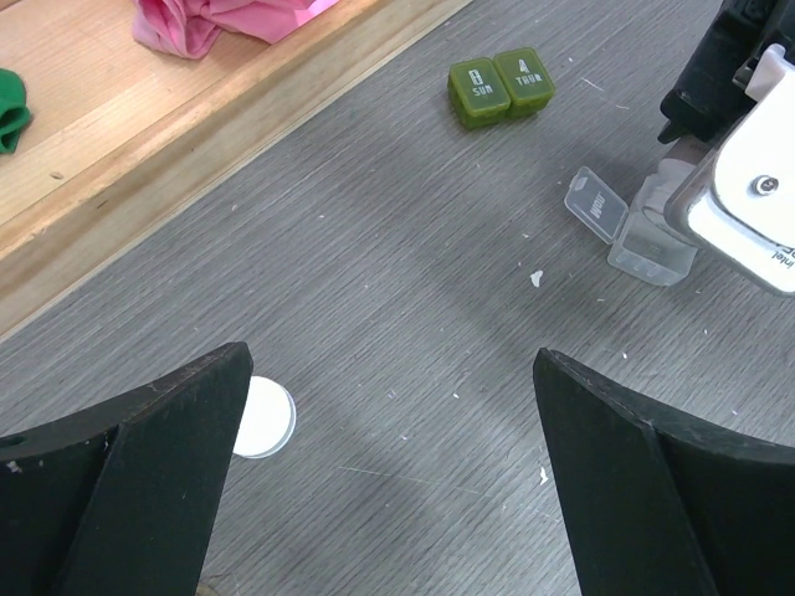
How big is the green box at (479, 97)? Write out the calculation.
Actual size ≈ 4.2 cm
Opposite edges: (468, 61), (489, 125)
Size in pixels = √((489 − 468)² + (125 − 61)²) = 67 px
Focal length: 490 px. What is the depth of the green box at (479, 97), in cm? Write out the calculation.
Depth = focal length × actual size / size in pixels = 490 × 4.2 / 67 = 30.7 cm
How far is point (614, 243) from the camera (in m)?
0.268
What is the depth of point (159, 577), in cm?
9.3
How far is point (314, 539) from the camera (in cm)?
23.0
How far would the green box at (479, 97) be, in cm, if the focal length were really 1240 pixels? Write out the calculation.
Depth = focal length × actual size / size in pixels = 1240 × 4.2 / 67 = 77.7 cm
